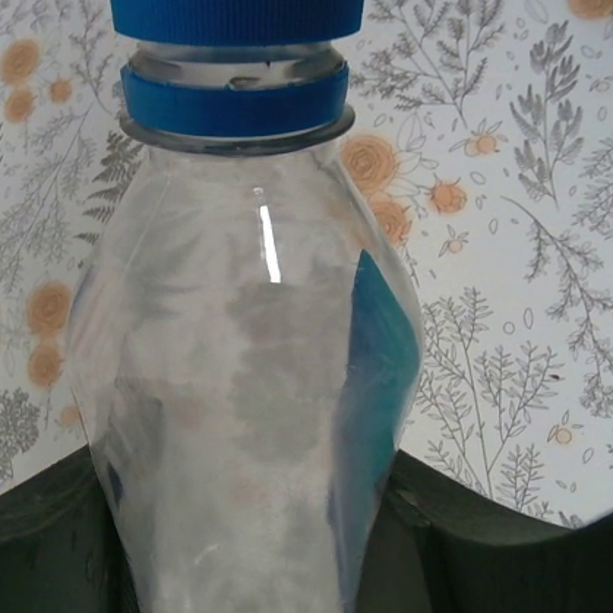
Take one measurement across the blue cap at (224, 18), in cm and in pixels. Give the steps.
True size ~ 2.9 cm
Opposite edges: (113, 18), (360, 18)
Size in the image = 360 - 113 = 247 px
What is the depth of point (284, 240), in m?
0.073
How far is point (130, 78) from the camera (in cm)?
6.9
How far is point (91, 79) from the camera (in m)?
0.437
